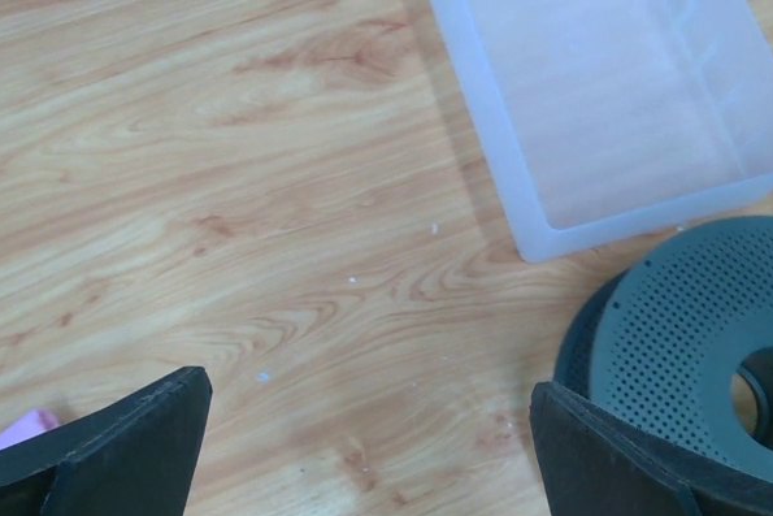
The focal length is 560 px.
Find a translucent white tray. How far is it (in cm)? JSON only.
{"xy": [642, 126], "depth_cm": 38.8}
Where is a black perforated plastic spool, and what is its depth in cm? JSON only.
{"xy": [752, 285], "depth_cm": 29.5}
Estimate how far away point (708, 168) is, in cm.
38.1
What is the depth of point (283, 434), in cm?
34.5
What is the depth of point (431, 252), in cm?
37.0
